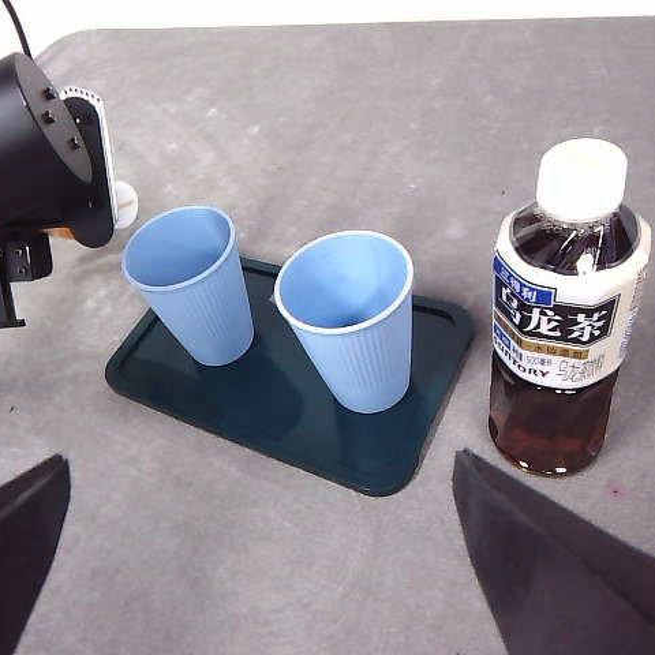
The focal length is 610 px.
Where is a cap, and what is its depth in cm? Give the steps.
Position in the image: (581, 173)
Endpoints: (576, 221), (586, 138)
Size in the image = sqrt((586 - 576)^2 + (221 - 138)^2) = 84 px
Actual size: about 3.3 cm
Distance from the camera = focal length * actual size / size in the image = 610 * 3.3 / 84 = 24.0 cm
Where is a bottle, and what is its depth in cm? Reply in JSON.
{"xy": [572, 251], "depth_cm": 25.1}
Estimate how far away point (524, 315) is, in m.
0.276
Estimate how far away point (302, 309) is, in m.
0.400
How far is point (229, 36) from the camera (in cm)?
84.9
